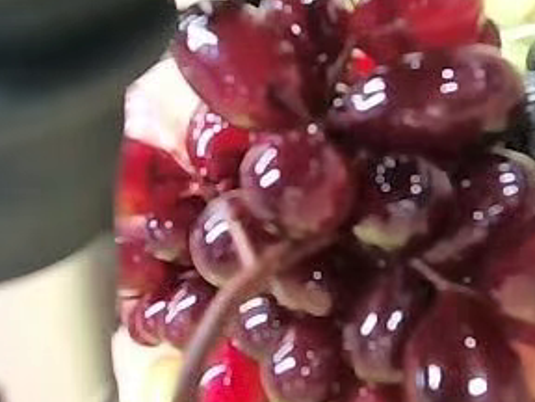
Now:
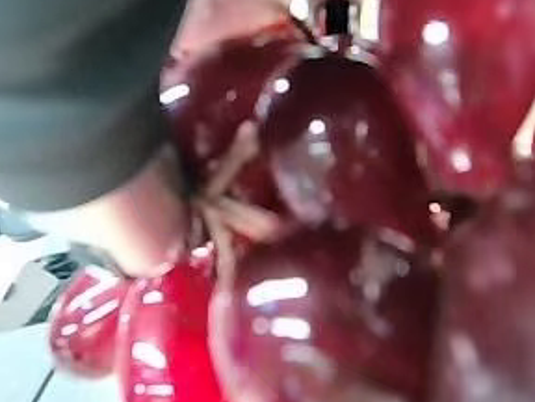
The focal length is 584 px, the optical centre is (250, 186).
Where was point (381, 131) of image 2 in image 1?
moved
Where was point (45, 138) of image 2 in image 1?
moved
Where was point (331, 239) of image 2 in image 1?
moved
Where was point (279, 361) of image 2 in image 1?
moved
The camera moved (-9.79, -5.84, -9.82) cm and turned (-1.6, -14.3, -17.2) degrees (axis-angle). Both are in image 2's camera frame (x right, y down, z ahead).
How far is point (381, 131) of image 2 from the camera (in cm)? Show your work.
In image 1: it moved, so can't triangulate
Estimated depth: about 8.7 cm
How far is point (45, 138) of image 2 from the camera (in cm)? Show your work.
In image 1: it moved, so can't triangulate
Estimated depth: about 6.2 cm
